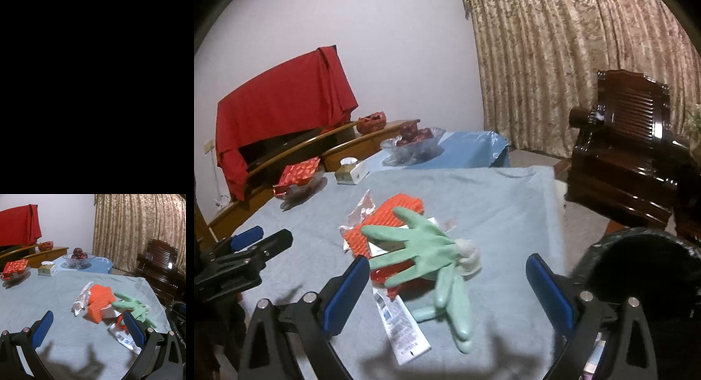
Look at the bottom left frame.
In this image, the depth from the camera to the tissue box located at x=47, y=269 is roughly 50.0 centimetres.
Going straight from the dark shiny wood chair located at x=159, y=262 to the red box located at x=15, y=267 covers 211.7 centimetres.
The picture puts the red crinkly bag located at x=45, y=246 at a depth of 110.4 centimetres.
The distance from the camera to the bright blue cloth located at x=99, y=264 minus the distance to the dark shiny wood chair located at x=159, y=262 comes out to -56.0 centimetres.
